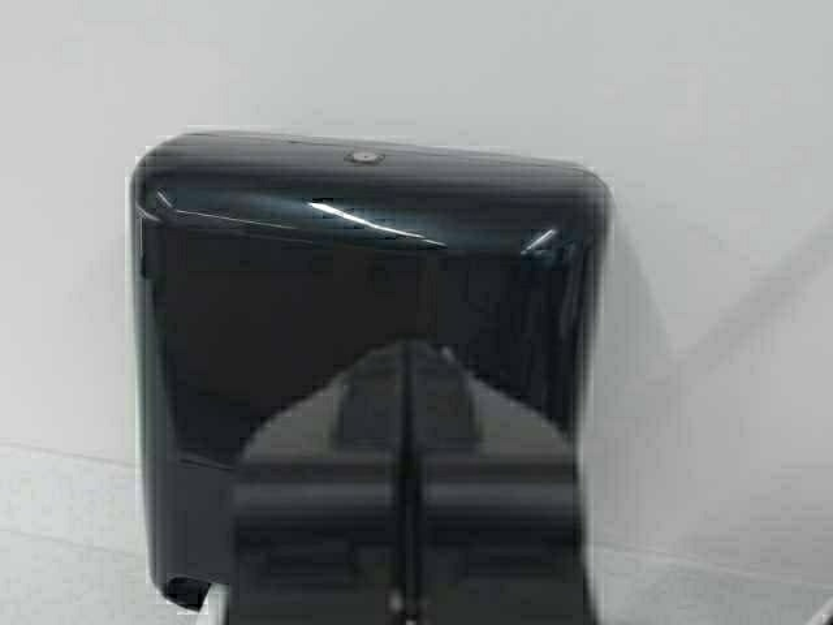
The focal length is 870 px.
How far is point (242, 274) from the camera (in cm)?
51.9
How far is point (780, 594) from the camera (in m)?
0.696
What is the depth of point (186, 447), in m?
0.564
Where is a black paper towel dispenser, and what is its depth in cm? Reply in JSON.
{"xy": [371, 288], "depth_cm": 50.4}
